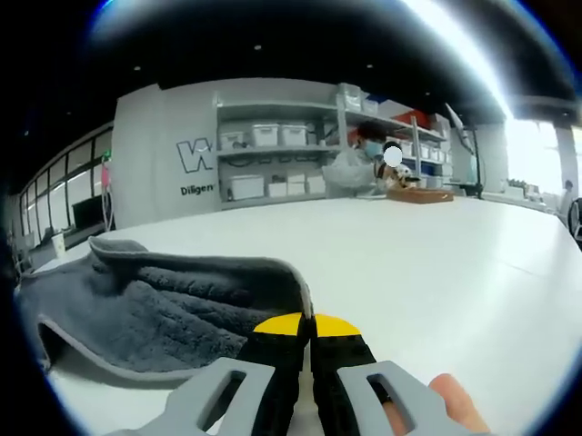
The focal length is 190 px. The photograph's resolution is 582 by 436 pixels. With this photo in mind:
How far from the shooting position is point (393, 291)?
16.8 centimetres

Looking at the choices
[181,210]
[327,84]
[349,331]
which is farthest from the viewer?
[327,84]

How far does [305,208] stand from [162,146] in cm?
245.1

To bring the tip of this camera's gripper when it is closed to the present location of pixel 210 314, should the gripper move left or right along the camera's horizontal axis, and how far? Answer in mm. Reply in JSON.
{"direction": "left", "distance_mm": 89}

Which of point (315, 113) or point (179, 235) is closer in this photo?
point (179, 235)

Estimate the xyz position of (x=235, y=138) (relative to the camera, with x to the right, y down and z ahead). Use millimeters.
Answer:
(-750, -990, 1896)

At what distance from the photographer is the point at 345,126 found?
211.7cm

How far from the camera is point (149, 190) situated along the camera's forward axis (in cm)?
196.0

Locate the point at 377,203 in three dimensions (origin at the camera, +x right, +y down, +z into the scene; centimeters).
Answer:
(32.9, -10.1, 79.3)

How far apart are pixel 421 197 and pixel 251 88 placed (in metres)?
2.735

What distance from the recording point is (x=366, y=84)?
2.631 metres

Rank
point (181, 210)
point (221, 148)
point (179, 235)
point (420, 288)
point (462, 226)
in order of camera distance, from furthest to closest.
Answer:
point (181, 210) > point (221, 148) > point (179, 235) > point (462, 226) > point (420, 288)

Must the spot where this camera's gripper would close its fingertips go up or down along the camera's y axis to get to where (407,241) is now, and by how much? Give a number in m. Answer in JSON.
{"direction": "up", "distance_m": 0.031}

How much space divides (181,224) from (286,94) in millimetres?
2678

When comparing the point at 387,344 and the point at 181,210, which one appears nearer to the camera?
the point at 387,344

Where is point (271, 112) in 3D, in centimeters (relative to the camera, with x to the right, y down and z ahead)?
(-39.2, -146.2, 211.3)

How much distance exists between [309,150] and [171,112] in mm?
2057

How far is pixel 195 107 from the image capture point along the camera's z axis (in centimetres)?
200.3

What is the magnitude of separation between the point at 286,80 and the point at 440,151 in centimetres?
330.2

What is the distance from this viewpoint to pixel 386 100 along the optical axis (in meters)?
3.065

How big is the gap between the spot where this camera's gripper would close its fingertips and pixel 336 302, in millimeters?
43

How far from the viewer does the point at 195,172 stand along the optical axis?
7.301ft

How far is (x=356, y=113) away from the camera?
88.20 inches

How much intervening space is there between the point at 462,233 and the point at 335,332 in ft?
1.272

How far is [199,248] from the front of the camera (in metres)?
0.344

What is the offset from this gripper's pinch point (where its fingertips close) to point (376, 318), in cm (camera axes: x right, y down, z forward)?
(4.9, 1.8, 0.7)

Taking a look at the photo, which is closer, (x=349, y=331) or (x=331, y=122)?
(x=349, y=331)
